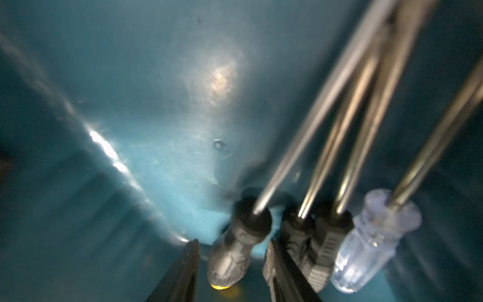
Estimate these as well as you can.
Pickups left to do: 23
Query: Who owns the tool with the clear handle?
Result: Can't tell from the photo.
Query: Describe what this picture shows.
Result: A dark gripper reaches toward several screwdrivers with metal shafts, some with dark handles and one with a clear handle, lying in a blue container.
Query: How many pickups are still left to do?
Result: There are 23 pickups left to do.
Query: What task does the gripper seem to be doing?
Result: It seems to be picking up or putting down a screwdriver in a blue container.
